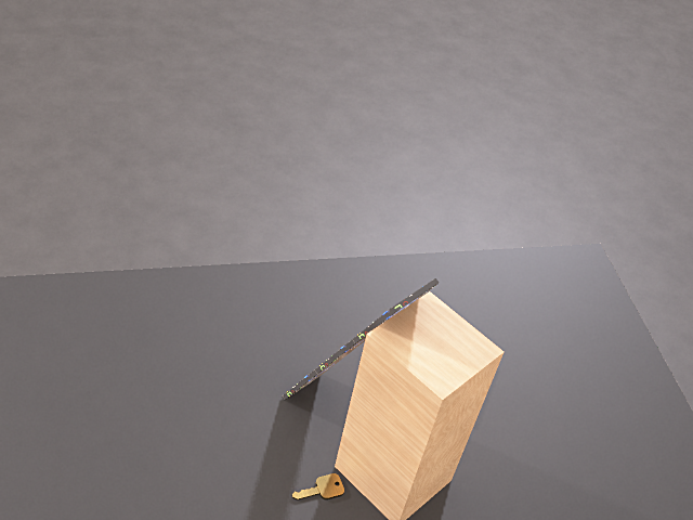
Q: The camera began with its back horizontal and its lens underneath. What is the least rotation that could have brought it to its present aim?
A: 45 deg
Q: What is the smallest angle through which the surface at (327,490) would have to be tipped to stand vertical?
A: 89 deg
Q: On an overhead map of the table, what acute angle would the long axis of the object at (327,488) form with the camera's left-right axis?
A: 21 deg
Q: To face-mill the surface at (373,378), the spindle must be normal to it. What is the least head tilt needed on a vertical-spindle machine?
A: 90 deg
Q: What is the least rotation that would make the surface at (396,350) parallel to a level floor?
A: 1 deg
